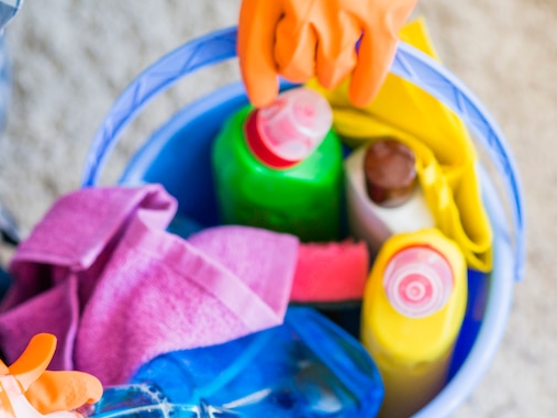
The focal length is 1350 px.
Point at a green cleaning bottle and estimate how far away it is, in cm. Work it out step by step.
Location: (281, 167)
Endpoints: (269, 106), (301, 240)
Size in pixels = √((301 − 269)² + (240 − 106)²) = 138 px
Physical size ≈ 9.6 cm
Distance from the camera = focal length × physical size ÷ size in pixels = 1350 × 9.6 ÷ 138 = 93.9 cm
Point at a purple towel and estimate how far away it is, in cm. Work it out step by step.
Location: (138, 282)
Endpoints: (7, 295), (292, 271)
Size in pixels = √((292 − 7)² + (295 − 271)²) = 286 px
Physical size ≈ 18.5 cm
Distance from the camera = focal length × physical size ÷ size in pixels = 1350 × 18.5 ÷ 286 = 87.3 cm
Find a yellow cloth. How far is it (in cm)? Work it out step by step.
Location: (429, 149)
Endpoints: (385, 83), (490, 267)
Size in pixels = √((490 − 385)² + (267 − 83)²) = 212 px
Physical size ≈ 14.7 cm
Distance from the camera = focal length × physical size ÷ size in pixels = 1350 × 14.7 ÷ 212 = 93.6 cm
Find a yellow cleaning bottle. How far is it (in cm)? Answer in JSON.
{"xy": [412, 319], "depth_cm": 86.6}
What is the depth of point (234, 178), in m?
0.955
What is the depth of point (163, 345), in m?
0.838
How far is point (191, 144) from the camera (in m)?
0.997
